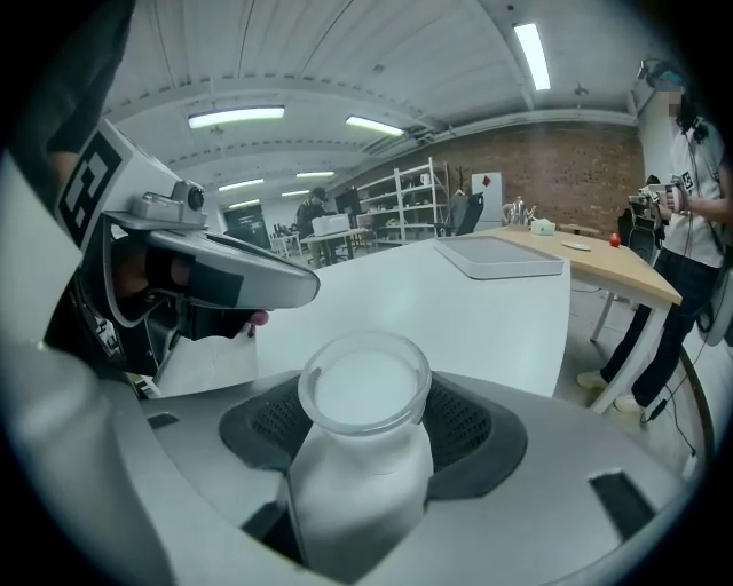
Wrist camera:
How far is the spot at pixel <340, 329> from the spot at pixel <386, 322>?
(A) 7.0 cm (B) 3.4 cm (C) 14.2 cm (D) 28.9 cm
(A) 7.0 cm
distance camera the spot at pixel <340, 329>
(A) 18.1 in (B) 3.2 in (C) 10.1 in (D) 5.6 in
(C) 10.1 in
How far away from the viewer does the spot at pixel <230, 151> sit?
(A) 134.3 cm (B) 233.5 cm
(B) 233.5 cm
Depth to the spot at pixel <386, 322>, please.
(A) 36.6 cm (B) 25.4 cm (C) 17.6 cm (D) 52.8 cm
(B) 25.4 cm
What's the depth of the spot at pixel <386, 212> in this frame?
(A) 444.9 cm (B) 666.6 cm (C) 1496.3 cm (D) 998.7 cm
(A) 444.9 cm
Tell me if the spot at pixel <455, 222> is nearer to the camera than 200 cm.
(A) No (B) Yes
(A) No
